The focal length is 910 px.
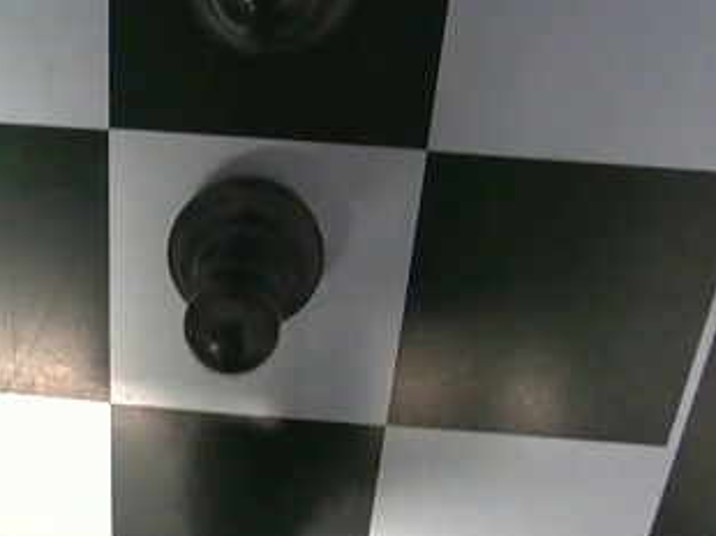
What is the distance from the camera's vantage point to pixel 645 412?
0.105 metres

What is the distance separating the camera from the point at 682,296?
0.100 metres

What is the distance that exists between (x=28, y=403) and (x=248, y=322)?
41 mm

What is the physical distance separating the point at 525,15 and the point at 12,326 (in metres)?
0.062

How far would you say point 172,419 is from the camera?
10.2 cm

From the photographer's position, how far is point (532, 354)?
0.334 feet

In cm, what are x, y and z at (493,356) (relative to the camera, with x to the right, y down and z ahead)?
(1.4, 1.0, 10.2)

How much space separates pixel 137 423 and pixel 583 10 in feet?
0.207

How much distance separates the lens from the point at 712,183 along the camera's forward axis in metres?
0.096

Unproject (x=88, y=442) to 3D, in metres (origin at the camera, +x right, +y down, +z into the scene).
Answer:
(-0.032, 0.021, 0.103)

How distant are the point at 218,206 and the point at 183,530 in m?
0.044

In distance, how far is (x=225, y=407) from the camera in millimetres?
102

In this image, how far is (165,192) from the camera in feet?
0.304

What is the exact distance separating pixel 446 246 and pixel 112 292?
0.036 m

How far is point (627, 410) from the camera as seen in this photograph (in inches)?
4.13

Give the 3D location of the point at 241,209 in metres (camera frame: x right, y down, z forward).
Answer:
(-0.011, -0.006, 0.087)

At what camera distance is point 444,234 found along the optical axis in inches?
3.78

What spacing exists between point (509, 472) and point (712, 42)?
0.050 m
